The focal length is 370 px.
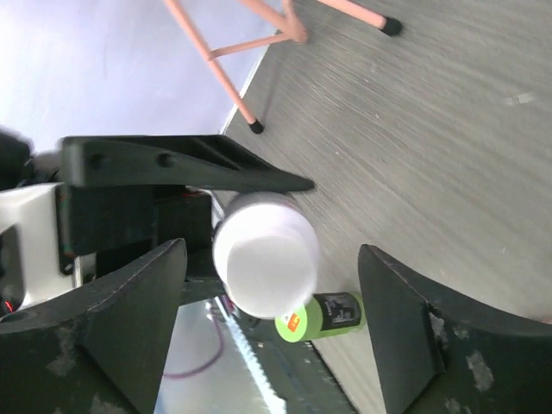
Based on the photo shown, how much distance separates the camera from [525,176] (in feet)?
1.131

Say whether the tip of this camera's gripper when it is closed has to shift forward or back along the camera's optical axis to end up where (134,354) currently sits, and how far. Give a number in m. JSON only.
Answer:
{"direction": "back", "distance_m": 0.050}

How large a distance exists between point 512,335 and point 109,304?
0.079 metres

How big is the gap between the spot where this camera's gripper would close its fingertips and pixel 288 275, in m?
0.015

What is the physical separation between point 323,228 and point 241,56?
416mm

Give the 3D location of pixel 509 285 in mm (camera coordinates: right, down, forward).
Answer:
(217, 73, 343)

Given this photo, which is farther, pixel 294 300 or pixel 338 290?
pixel 338 290

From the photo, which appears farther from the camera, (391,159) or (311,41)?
(311,41)

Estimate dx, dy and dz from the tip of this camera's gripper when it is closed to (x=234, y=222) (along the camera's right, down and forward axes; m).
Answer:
(-0.016, -0.011, 0.019)

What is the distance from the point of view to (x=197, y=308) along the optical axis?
729 mm

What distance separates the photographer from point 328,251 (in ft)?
1.666

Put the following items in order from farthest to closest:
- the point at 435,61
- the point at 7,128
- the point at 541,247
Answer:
the point at 7,128
the point at 435,61
the point at 541,247

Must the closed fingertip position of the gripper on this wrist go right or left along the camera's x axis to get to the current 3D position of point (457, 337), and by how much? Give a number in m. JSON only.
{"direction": "right", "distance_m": 0.037}

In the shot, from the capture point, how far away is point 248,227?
0.158m

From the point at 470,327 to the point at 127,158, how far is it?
0.165 m

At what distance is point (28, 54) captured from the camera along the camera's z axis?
1.896 feet

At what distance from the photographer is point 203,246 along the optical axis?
255 mm

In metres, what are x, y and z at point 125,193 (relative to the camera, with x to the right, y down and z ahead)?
(-0.083, -0.007, 0.204)

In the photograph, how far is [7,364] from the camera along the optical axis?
0.173 feet

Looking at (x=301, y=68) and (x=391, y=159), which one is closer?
(x=391, y=159)

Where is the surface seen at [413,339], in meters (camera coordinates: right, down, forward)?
(0.033, 0.032, 0.090)

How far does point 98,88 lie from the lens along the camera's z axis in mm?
656

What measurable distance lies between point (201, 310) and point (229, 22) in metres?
0.544

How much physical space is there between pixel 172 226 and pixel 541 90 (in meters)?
0.351

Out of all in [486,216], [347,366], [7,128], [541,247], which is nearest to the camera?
[541,247]

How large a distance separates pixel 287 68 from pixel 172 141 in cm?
45.1

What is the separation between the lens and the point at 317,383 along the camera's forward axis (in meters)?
0.489
